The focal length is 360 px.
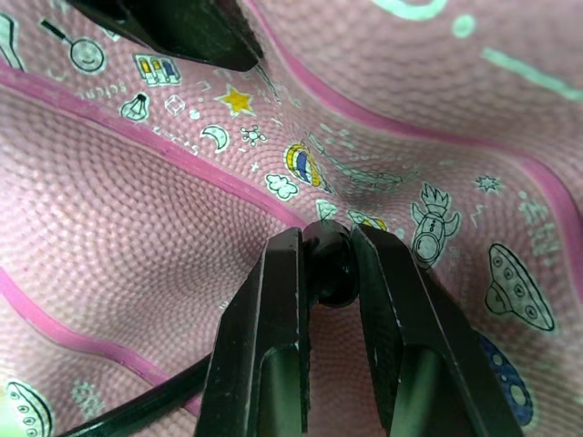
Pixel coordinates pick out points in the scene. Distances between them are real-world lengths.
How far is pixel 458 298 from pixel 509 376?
0.018 meters

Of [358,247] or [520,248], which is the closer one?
[520,248]

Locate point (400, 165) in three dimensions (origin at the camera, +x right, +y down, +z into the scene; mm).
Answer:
(22, -9, 71)

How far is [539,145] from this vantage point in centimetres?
5.7

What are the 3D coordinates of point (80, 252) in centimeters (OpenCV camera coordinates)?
(-4.5, 0.9, 7.6)

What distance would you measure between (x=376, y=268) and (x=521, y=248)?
0.093 feet

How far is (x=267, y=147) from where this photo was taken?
0.098 meters

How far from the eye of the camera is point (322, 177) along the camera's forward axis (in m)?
0.095

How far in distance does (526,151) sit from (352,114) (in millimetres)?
30

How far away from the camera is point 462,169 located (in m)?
0.069

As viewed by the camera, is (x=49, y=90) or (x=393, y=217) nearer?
(x=49, y=90)

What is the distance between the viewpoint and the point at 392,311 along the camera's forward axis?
0.065 metres

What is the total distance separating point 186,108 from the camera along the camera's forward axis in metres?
0.088

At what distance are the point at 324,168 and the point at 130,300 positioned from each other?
0.185 feet

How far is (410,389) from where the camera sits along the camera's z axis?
6.1 centimetres

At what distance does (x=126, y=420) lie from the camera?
0.081m

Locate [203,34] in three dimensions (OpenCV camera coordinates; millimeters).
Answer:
(-17, -35, 69)

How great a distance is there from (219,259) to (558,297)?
0.076 m

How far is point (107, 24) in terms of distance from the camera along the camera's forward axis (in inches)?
2.63

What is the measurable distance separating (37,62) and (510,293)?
0.106 m
